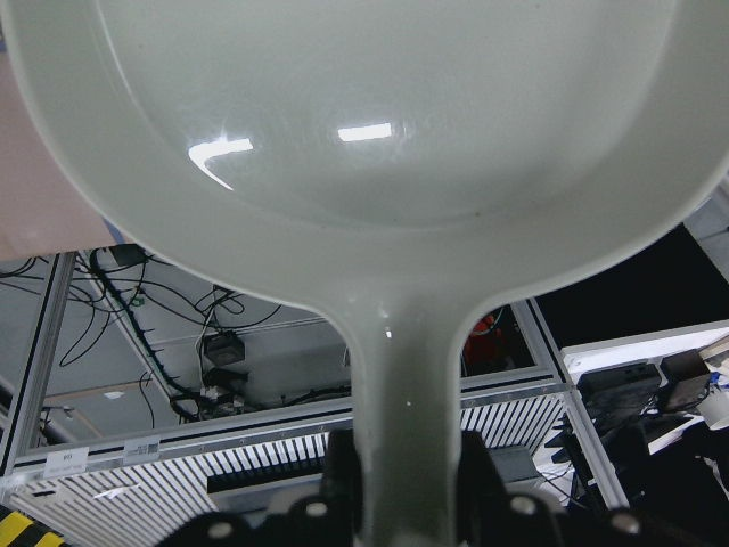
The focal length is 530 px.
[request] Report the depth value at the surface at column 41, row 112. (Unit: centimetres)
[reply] 15.0 cm
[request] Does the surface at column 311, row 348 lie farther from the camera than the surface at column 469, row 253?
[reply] yes
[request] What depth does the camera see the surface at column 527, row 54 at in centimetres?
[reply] 19.6 cm
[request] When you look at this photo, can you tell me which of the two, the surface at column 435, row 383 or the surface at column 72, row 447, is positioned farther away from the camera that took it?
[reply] the surface at column 72, row 447
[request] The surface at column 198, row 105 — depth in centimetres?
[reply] 19.6 cm
